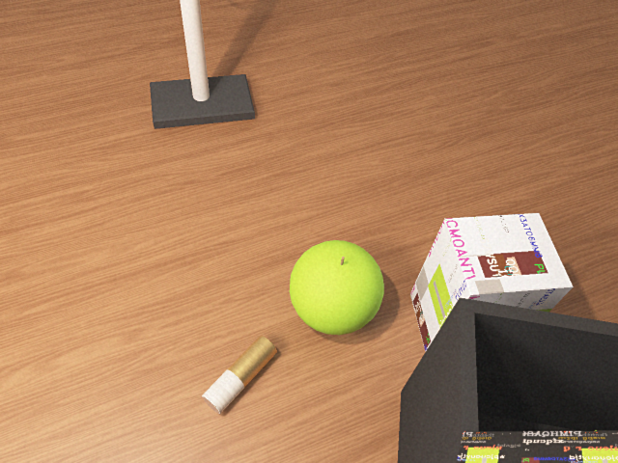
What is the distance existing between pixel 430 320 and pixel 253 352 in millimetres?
155

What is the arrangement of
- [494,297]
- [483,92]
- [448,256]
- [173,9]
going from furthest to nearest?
1. [173,9]
2. [483,92]
3. [448,256]
4. [494,297]

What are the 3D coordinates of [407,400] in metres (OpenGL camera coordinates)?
(0.079, -0.135, -0.428)

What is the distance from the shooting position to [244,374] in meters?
0.44

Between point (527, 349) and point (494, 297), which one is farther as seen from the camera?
point (494, 297)

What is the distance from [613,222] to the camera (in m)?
0.59

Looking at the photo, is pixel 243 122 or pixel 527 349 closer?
pixel 527 349

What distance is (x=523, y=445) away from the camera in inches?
10.04

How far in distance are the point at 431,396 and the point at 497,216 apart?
156 millimetres

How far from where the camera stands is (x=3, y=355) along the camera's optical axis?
18.01 inches

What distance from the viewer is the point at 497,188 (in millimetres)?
608

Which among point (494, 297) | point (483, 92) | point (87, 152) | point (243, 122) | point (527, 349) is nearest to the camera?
point (527, 349)

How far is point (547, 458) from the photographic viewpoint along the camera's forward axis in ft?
0.79

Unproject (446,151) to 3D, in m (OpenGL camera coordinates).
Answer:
(0.164, 0.095, -0.636)

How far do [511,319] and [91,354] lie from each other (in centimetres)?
34.5

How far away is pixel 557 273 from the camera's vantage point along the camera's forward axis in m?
0.40

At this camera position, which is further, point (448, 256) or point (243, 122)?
point (243, 122)

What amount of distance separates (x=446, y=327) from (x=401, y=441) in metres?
0.14

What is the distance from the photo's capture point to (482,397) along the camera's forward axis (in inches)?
16.74

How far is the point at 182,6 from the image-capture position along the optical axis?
0.54 m

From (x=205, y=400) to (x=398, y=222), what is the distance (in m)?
0.27

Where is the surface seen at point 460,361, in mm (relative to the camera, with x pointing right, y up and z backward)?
(85, -73, -302)

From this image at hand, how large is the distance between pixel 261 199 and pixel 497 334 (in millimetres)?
309
